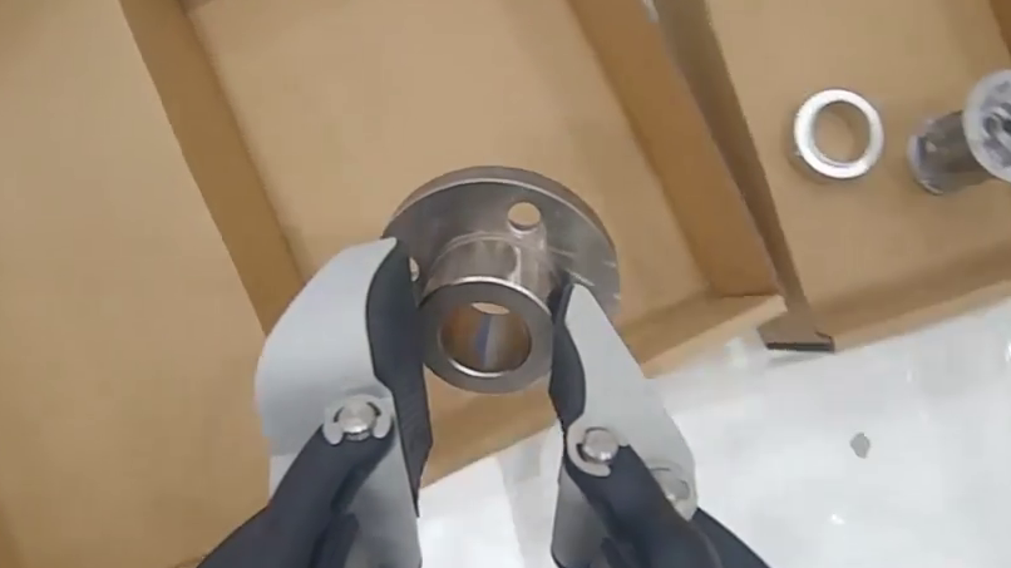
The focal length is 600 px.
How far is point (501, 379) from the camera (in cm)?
14.2
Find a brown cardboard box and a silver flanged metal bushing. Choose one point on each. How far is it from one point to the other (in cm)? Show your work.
Brown cardboard box: pixel (19, 197), depth ≈ 28.6 cm
Silver flanged metal bushing: pixel (493, 242), depth ≈ 13.6 cm
Difference in the image plane ≈ 22.5 cm
Depth difference = 28.6 − 13.6 = 15.0 cm
Distance = √(difference in the image plane² + depth difference²) = √(22.5² + 15.0²) = 27.0 cm
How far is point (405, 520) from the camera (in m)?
0.099
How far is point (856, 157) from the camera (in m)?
0.319
